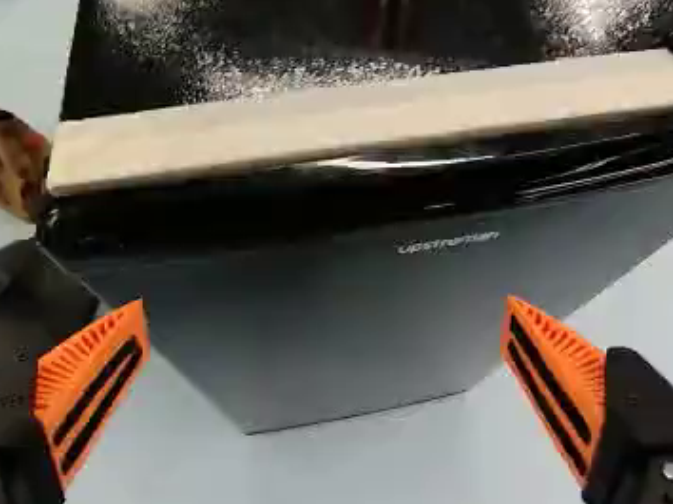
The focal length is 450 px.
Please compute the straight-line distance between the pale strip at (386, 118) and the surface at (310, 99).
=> 5.0 cm
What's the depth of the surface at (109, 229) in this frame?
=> 24.3 cm
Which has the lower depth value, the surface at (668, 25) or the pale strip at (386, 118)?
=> The pale strip at (386, 118)
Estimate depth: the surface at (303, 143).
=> 26.4 cm
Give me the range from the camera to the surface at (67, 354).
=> 14.0 cm
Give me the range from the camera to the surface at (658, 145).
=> 28.6 cm
